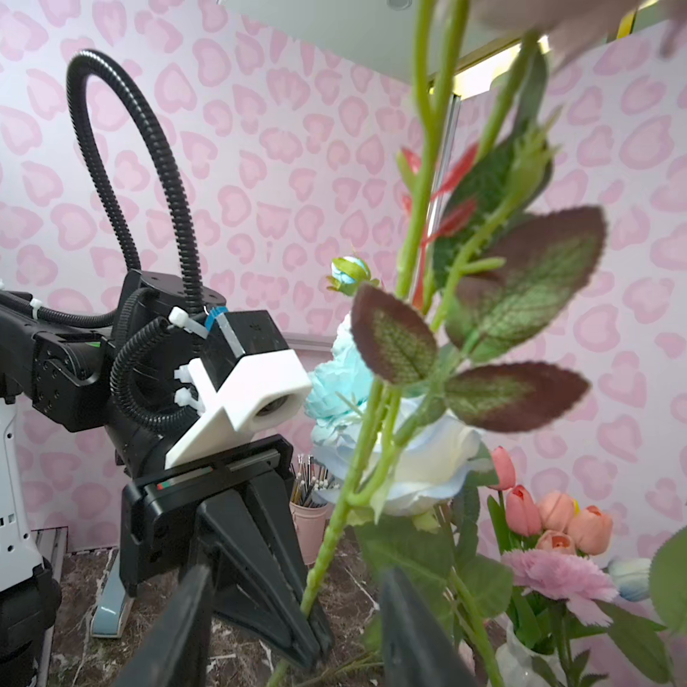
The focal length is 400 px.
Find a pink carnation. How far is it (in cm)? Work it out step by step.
Pixel: (565, 577)
Edges: (551, 598), (574, 555)
Apparent size = sqrt((574 - 551)^2 + (598 - 555)^2) = 49 px
Physical size ≈ 3.3 cm
Distance = focal length * physical size / apparent size = 400 * 3.3 / 49 = 26.9 cm
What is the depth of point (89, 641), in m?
0.560
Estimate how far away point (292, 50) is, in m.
0.773
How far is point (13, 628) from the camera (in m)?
0.439
